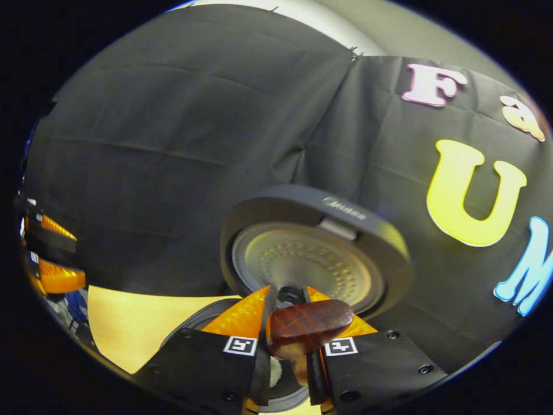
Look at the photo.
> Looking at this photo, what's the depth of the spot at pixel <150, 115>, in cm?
53.2 cm
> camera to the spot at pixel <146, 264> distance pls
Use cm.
75.3 cm
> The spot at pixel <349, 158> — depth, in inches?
28.8 in
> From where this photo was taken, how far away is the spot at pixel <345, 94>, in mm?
768 mm
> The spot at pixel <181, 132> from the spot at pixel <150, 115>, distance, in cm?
18.5 cm
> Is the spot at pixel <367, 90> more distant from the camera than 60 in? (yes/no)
no
